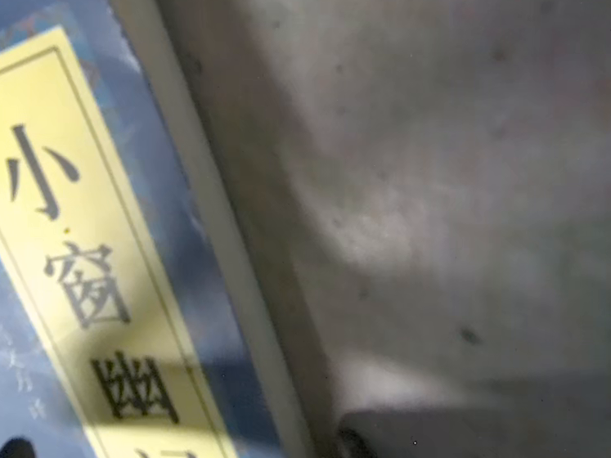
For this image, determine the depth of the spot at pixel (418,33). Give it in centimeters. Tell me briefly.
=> The spot at pixel (418,33) sits about 6.5 cm away.
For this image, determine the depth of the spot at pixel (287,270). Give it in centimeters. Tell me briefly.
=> The spot at pixel (287,270) sits about 9.3 cm away.
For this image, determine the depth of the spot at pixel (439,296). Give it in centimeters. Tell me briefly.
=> The spot at pixel (439,296) sits about 8.0 cm away.
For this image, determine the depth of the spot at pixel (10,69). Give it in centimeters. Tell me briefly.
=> The spot at pixel (10,69) sits about 6.8 cm away.
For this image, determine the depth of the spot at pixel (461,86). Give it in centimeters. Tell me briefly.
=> The spot at pixel (461,86) sits about 6.6 cm away.
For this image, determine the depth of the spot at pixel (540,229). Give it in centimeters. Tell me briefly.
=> The spot at pixel (540,229) sits about 7.0 cm away.
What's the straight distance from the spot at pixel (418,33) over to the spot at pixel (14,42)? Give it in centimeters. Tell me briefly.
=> Around 5.1 cm.
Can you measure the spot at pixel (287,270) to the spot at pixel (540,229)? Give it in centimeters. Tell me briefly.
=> About 3.7 cm, straight-line.
